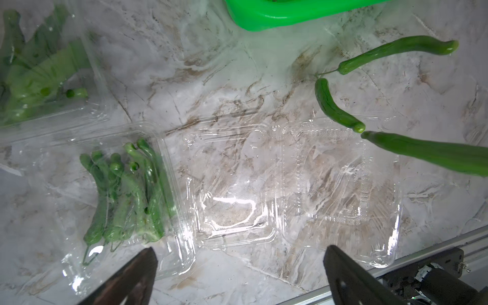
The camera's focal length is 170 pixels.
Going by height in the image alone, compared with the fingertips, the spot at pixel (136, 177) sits higher.
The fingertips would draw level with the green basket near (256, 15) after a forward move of 128mm.
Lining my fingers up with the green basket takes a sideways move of 14mm to the right.
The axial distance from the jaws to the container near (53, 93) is 118mm.
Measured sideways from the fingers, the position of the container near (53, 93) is 188mm to the left.
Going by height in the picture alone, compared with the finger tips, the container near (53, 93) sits higher.
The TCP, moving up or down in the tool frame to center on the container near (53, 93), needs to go 64mm up.
